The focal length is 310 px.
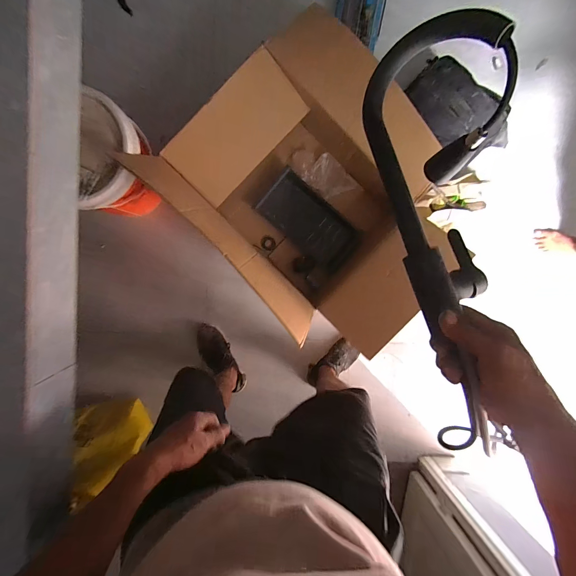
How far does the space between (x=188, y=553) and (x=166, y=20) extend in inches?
43.63

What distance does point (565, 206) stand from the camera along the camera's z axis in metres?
1.324

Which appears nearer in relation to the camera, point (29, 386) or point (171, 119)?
point (29, 386)

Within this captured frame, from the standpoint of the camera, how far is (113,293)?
116.8cm

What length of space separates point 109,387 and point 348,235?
1.108 metres

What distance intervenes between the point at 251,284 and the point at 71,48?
52.8 cm

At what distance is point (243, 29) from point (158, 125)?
1.208 ft

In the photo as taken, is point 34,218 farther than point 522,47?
No

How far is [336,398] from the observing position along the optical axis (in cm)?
76.5

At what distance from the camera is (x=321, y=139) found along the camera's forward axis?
1146 mm

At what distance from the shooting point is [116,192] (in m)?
0.849

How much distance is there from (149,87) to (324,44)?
0.544 metres

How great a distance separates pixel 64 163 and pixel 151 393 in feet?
3.577

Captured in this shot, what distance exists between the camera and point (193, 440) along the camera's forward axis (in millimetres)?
448

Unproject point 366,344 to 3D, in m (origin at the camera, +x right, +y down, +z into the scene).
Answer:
(0.237, 0.172, 0.936)

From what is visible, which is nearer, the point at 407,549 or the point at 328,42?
the point at 328,42

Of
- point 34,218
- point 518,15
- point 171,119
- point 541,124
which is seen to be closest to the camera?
point 34,218

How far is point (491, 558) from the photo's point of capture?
0.914 meters

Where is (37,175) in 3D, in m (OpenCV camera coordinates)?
(-0.313, -0.141, 0.385)

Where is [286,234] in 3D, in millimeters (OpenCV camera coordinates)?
(-7, -208, 1197)

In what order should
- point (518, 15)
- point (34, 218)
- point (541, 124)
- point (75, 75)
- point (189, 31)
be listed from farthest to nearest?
point (541, 124) → point (518, 15) → point (189, 31) → point (75, 75) → point (34, 218)

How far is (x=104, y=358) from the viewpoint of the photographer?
1.205 meters

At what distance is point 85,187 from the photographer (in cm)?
78.8
